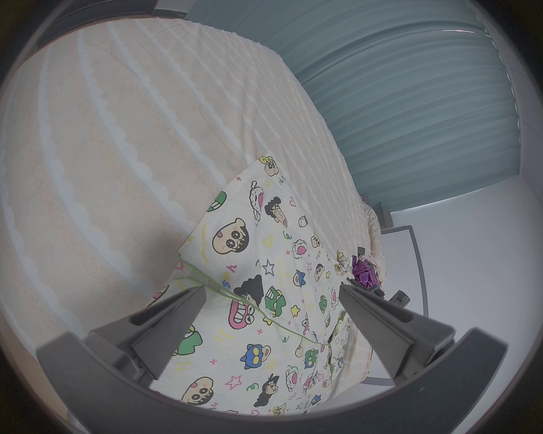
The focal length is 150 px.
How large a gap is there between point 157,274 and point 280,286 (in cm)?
18.0

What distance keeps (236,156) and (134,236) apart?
0.597 feet

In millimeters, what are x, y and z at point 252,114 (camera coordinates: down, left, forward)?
(-230, 42, 286)

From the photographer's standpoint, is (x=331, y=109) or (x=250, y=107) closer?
(x=250, y=107)

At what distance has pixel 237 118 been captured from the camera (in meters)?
0.249

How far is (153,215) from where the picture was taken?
0.125 metres

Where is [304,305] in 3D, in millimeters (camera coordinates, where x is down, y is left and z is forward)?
(177, -68, 267)

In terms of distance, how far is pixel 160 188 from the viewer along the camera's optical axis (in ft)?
0.441

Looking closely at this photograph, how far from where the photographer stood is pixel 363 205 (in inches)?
53.10

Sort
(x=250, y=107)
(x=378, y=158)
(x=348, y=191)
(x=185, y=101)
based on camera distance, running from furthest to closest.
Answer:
(x=378, y=158) → (x=348, y=191) → (x=250, y=107) → (x=185, y=101)

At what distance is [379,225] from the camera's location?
146.5cm

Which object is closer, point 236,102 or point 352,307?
point 352,307

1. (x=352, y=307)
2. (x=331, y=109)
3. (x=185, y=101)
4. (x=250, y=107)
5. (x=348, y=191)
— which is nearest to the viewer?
(x=352, y=307)

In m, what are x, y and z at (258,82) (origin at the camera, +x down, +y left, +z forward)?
(-0.419, 0.038, 0.357)

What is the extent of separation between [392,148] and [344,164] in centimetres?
65.7

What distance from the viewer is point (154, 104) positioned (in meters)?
0.134

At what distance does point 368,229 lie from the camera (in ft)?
3.756

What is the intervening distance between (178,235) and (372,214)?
1.547m

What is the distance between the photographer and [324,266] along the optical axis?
36.2cm

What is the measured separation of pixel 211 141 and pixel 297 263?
26.0cm

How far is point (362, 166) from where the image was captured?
1.316m

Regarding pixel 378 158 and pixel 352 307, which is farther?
pixel 378 158

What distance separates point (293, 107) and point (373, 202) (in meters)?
1.691
